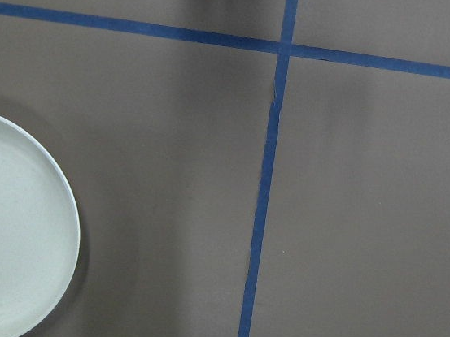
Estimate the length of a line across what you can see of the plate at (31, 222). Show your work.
Real span ≈ 16.8 cm
Opposite edges: (31, 136), (31, 328)
Span in the image = 328 - 136 = 192 px
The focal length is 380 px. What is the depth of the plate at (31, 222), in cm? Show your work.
Depth = focal length × real span / span in the image = 380 × 16.8 / 192 = 33.2 cm
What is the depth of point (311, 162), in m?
0.339
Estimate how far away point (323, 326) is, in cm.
35.3
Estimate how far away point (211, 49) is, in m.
0.329
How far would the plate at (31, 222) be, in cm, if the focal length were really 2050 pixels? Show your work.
Depth = focal length × real span / span in the image = 2050 × 16.8 / 192 = 179.4 cm
